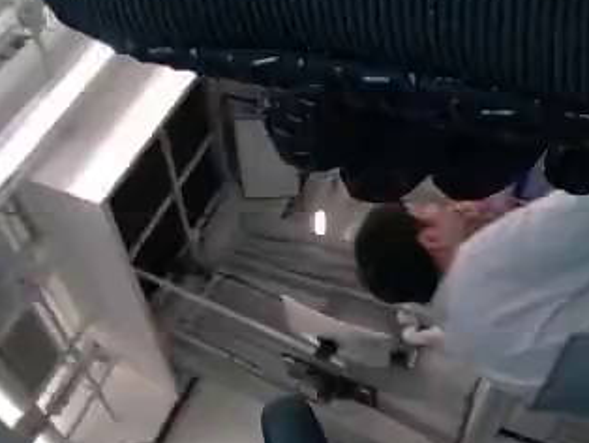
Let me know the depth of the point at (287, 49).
about 3.6 inches
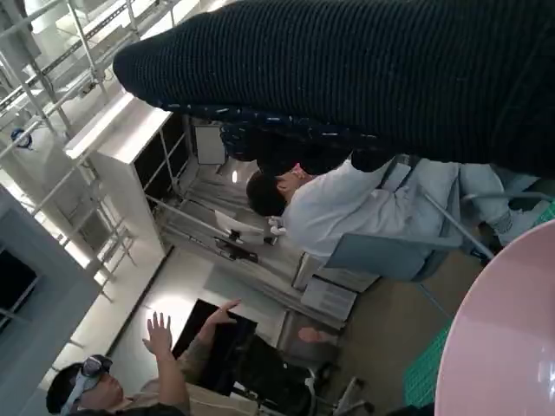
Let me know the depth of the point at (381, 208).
about 53.6 inches
